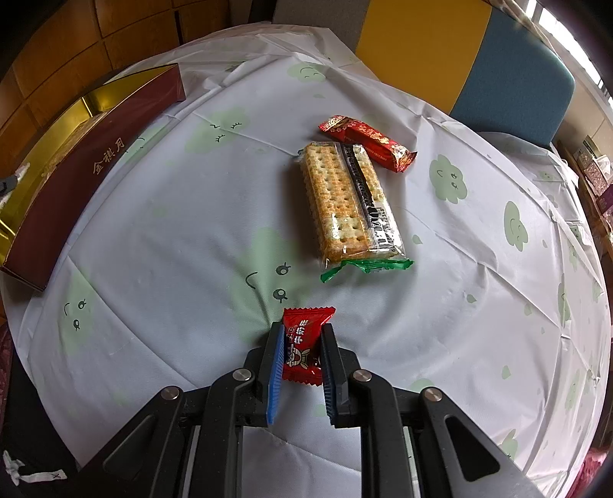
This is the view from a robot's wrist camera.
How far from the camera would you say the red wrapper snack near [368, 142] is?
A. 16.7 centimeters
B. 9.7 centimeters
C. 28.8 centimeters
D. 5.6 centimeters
A. 16.7 centimeters
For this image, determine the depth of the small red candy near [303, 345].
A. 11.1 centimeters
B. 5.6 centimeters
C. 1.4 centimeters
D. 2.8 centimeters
A. 11.1 centimeters
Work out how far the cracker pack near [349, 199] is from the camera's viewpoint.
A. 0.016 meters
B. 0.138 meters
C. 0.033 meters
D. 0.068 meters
B. 0.138 meters
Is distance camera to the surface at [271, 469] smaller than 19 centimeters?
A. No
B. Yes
B. Yes
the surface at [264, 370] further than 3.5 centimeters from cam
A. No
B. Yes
B. Yes
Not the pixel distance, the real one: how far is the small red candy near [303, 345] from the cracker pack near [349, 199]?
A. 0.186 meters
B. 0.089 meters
B. 0.089 meters
